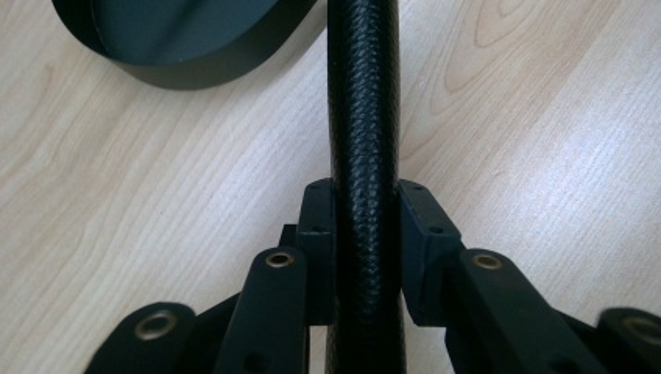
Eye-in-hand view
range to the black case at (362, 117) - 96 millimetres.
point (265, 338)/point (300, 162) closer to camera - Point (265, 338).
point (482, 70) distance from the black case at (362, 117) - 118 millimetres.
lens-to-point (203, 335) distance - 61 millimetres.
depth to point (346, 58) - 99 millimetres.
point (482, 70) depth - 179 millimetres.
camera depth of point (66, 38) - 221 millimetres.
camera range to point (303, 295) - 61 millimetres.
